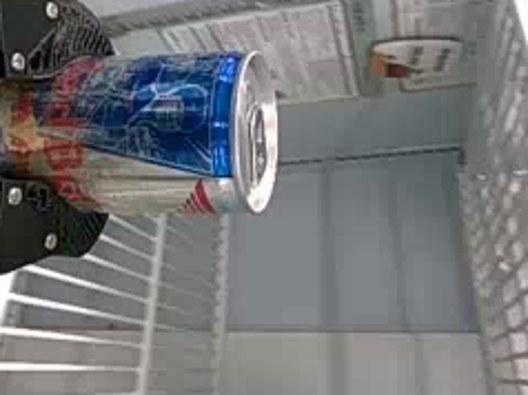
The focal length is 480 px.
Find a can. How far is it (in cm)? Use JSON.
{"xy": [145, 132], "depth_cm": 14.6}
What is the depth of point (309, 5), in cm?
34.3
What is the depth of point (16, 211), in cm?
13.8
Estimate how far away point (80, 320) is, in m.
0.601
